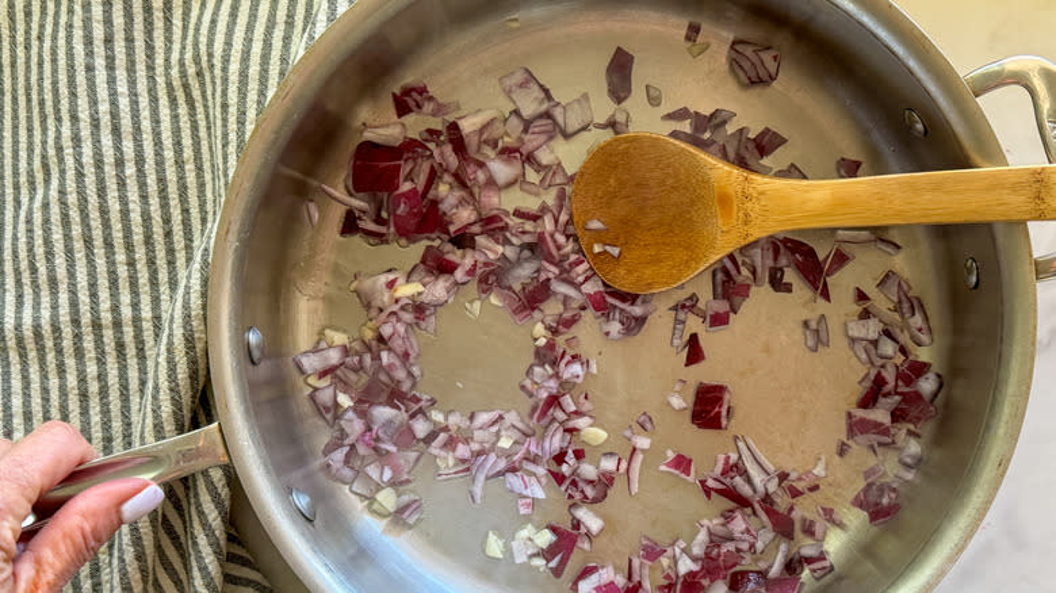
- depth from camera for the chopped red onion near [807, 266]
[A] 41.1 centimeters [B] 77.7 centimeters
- A
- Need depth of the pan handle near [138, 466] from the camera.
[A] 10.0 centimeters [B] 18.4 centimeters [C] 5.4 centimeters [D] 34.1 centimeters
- D
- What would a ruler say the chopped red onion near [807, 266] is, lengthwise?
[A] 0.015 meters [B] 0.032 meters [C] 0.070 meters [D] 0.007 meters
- B
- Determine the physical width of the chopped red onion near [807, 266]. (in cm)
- 1.1 centimeters.
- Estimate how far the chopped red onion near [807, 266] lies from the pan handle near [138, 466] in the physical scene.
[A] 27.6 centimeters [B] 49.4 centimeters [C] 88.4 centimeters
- A
